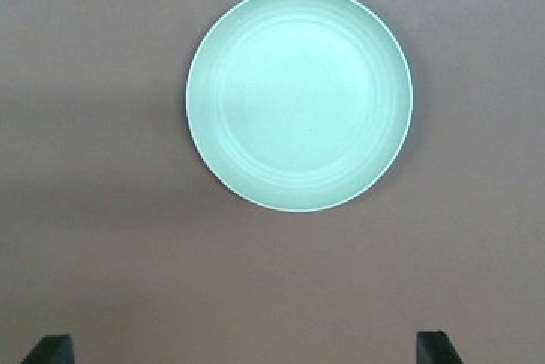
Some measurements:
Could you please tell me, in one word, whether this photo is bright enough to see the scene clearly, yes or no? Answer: Yes
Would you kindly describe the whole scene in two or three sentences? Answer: A round, pale mint-green plate lies on a plain, brownish-grey surface near the top of the view. The plate looks empty, and the surface around it is clear. Two dark gripper tips show at the bottom edge of the photo.
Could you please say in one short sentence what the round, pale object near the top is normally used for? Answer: It is normally used for serving or holding food.
How far do you have to raise or lower the gripper, in its own frame, to point straight at the green plate seen at column 299, row 98? Give it in cm. Number only. Count down as positive. Answer: -4.3
how far left-right is the green plate seen at column 299, row 98 relative to the hand
Give it in cm. Number only. Use signs: + is left. Answer: -3.0
